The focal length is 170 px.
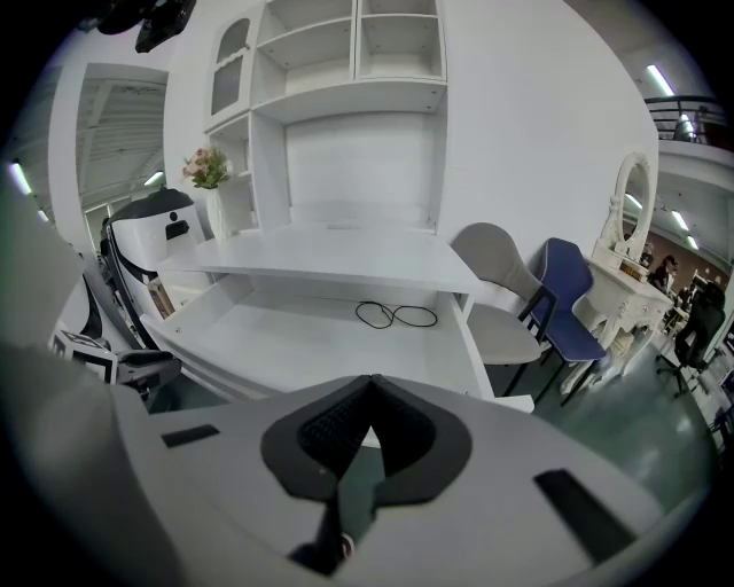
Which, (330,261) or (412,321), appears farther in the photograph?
(412,321)

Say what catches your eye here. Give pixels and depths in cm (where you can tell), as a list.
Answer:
- grey chair [490, 252]: 73.0 cm
- thin black cable [396, 313]
- blue chair [563, 271]

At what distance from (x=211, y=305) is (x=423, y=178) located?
88.3 centimetres

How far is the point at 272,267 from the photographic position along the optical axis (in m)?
0.305

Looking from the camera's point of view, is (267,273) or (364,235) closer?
(267,273)

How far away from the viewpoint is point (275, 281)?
0.446m

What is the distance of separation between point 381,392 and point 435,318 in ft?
1.087

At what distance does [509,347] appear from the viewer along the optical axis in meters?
0.542

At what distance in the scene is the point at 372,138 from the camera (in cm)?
60.7

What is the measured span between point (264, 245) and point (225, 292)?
17.0 cm

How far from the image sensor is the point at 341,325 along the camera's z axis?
0.364m

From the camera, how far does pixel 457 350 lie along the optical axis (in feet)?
0.788

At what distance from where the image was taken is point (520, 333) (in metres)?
0.602

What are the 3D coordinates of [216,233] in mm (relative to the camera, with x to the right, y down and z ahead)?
(-630, -245, 548)

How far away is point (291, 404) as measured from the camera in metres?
0.068

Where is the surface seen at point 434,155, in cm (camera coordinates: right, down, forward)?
(26.1, -57.3, 58.5)

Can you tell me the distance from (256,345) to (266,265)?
16.2 centimetres

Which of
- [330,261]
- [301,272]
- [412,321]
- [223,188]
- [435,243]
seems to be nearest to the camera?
[301,272]
